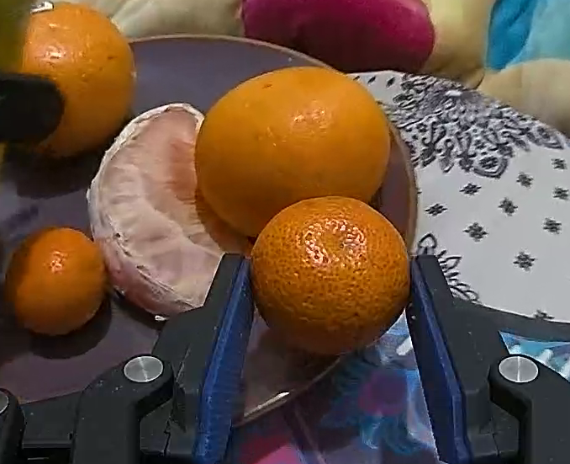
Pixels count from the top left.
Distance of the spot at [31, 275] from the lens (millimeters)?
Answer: Roughly 140 mm
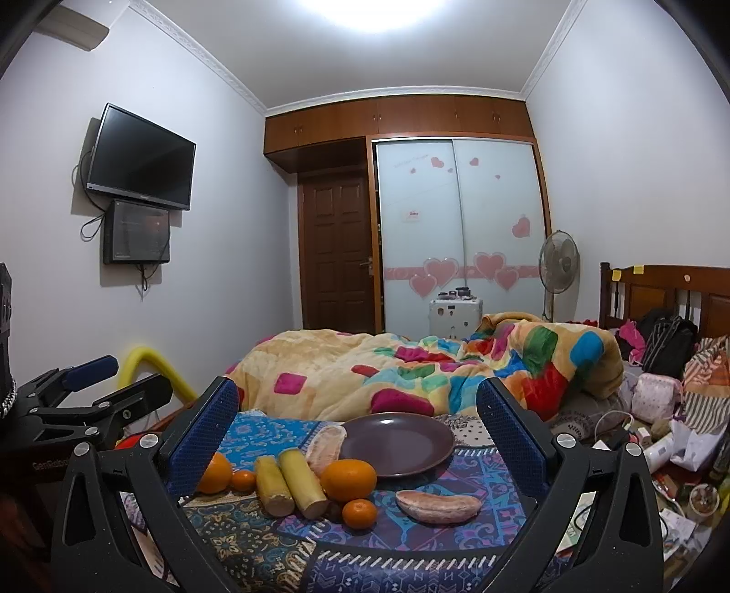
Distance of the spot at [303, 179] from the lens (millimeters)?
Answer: Roughly 2973 mm
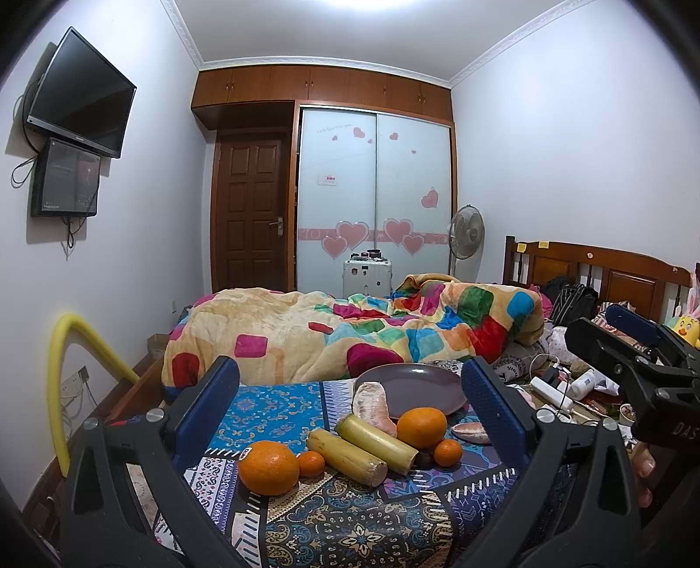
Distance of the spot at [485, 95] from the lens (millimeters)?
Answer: Roughly 1690 mm
